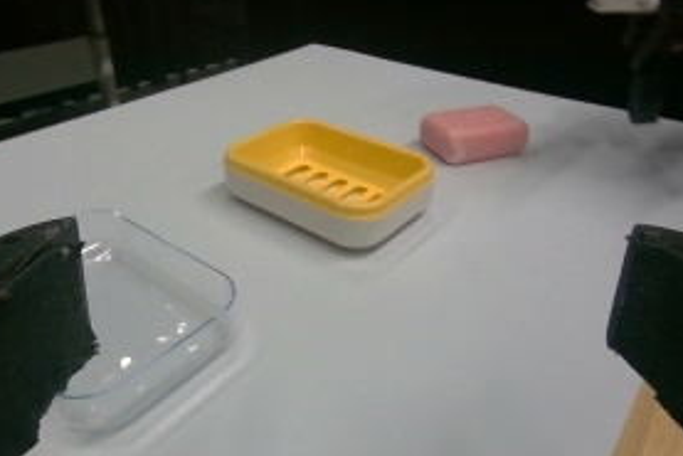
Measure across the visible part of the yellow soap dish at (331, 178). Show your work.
Actual size ≈ 14.0 cm
Edge pixels: (225, 150), (420, 212)
Size in the image = √((420 − 225)² + (212 − 150)²) = 205 px
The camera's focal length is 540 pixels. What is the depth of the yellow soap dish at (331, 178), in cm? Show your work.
Distance = focal length × actual size / size in the image = 540 × 14.0 / 205 = 36.9 cm
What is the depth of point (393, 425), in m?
0.227
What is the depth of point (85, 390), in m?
0.241
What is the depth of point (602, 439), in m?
0.222
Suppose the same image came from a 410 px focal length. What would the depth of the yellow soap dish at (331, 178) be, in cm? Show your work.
Distance = focal length × actual size / size in the image = 410 × 14.0 / 205 = 28.0 cm
